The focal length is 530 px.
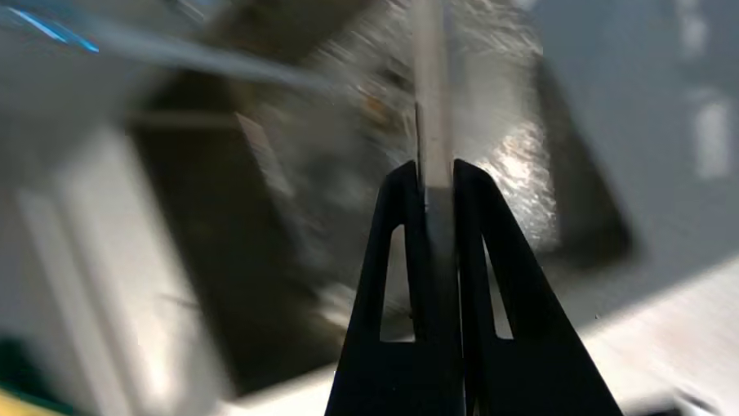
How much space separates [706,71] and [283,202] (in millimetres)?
623

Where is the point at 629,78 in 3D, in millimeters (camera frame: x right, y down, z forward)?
(189, -94, 375)

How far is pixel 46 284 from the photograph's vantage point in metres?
0.81

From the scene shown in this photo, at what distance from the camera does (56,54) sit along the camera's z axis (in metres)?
0.74

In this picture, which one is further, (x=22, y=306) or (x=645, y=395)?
(x=22, y=306)

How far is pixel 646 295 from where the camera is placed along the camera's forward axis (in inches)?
14.78

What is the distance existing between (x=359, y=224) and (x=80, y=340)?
466 mm

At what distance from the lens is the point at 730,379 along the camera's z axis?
349mm

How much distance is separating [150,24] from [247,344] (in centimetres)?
43.9

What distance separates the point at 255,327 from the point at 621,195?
0.54 meters

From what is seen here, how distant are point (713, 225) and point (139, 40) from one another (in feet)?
1.33

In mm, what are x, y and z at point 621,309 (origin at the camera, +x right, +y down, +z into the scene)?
(187, 75, 386)

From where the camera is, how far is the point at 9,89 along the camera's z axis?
31.14 inches

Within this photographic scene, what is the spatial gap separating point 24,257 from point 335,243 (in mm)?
463

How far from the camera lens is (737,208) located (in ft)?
1.12

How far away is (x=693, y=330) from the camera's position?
359mm

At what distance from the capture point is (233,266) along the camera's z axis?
0.77 m

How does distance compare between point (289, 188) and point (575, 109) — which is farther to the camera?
point (289, 188)

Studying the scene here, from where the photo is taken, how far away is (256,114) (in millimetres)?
836

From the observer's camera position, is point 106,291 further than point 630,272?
Yes

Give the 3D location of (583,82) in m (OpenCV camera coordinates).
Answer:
(0.162, -0.095, 0.393)
